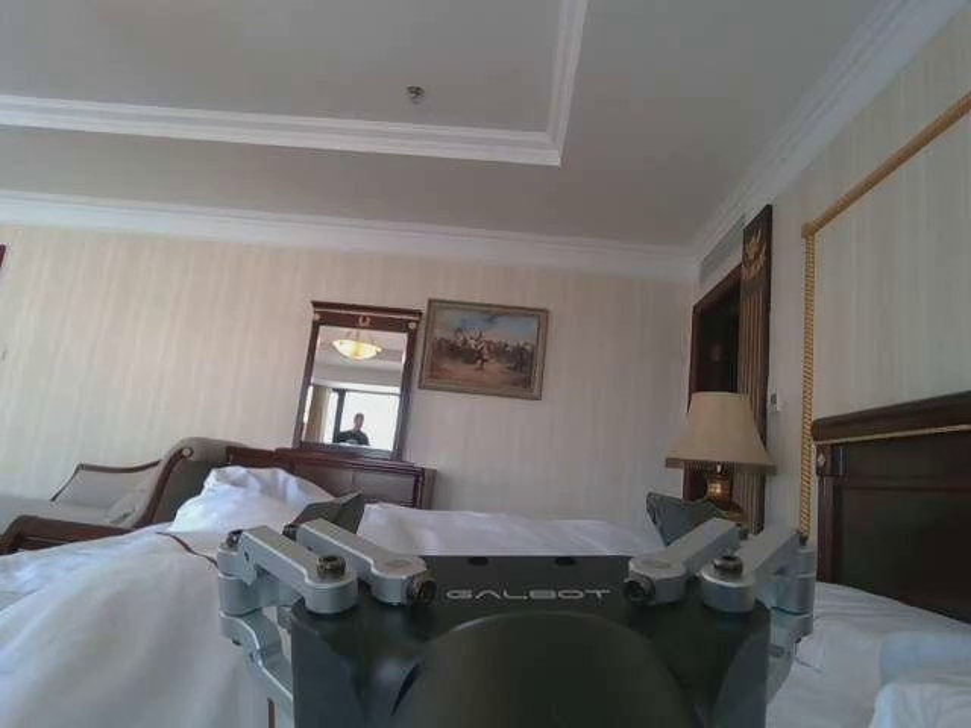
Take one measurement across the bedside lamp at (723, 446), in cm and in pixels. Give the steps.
Real span ≈ 33.0 cm
Edge pixels: (688, 423), (760, 472)
Span in the image = √((760 - 688)² + (472 - 423)²) = 87 px
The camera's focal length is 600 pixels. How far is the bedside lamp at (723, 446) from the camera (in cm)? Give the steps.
Depth = focal length · real span / span in the image = 600 · 33.0 / 87 = 227.6 cm
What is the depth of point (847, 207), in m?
2.068
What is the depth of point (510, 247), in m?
3.987
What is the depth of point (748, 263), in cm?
288.8
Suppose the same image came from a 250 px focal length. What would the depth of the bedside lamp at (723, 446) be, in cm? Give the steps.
Depth = focal length · real span / span in the image = 250 · 33.0 / 87 = 94.8 cm
